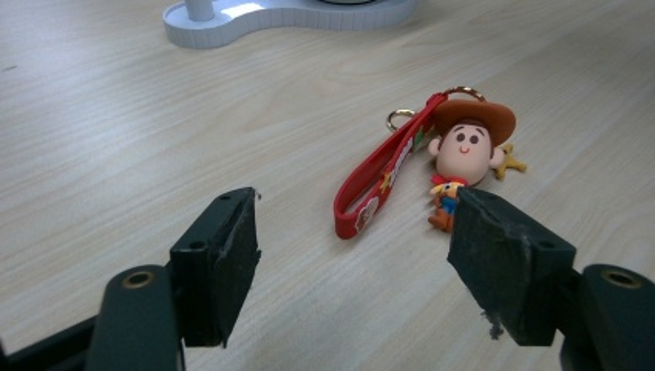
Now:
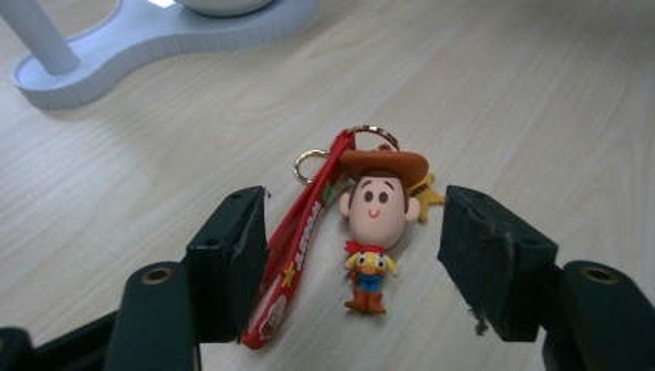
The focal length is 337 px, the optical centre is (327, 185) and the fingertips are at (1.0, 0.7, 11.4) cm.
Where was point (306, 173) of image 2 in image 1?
[397, 124]
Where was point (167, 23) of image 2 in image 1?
[288, 0]
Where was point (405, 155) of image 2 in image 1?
[499, 107]
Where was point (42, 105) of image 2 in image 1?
[179, 43]
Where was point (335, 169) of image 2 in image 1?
[429, 118]
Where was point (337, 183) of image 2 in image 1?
[426, 133]
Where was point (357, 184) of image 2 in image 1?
[449, 130]
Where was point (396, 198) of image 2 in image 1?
[485, 143]
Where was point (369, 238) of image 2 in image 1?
[457, 171]
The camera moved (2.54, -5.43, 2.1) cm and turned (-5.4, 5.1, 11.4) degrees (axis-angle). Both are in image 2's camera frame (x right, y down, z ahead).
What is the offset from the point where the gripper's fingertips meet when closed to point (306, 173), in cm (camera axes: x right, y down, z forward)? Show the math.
Same point in image 1: (397, 124)
Lens distortion: small
Corrected for the turn = (397, 124) rotated by (5.4, -5.1, -11.4) degrees = (351, 82)
Disparity in y = 82 - 173 = -91 px
Pixels from centre = 82 - 185 = -103 px
Depth = (focal length * move down - pixels from centre * move ahead) / disparity = (337 * (-5.43) - (-103) * 2.1) / (-91) = (-1829.91 - (-216.3)) / (-91) = -1613.61 / (-91) = 17.7 cm
Right of the camera = (x - centre x) * depth / focal length = (306 - 327) * 17.7 / 337 = -1.1 cm
Down from the camera = (y - centre y) * depth / focal length = (173 - 185) * 17.7 / 337 = -0.6 cm
Offset = (right, down, depth) - fingertips = (-1.1, -0.6, 17.7) - (1.0, 0.7, 11.4) = (-2.1, -1.3, 6.3) cm
Would closing now pinch that exact spot? no
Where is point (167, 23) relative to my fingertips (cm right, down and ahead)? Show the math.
Same point in image 1: (288, 0)
Lens distortion: small
Corrected for the turn = (288, 0) rotated by (5.4, -5.1, -11.4) degrees = (212, -32)
Disparity in y = -32 - 23 = -55 px
Pixels from centre = -32 - 185 = -217 px
Depth = (focal length * move down - pixels from centre * move ahead) / disparity = (337 * (-5.43) - (-217) * 2.1) / (-55) = (-1829.91 - (-455.7)) / (-55) = -1374.21 / (-55) = 25.0 cm
Right of the camera: about -12.0 cm
Down from the camera: about -12.1 cm
Offset = (right, down, depth) - fingertips = (-12.0, -12.1, 25.0) - (1.0, 0.7, 11.4) = (-13.0, -12.8, 13.6) cm
Would closing now pinch that exact spot? no
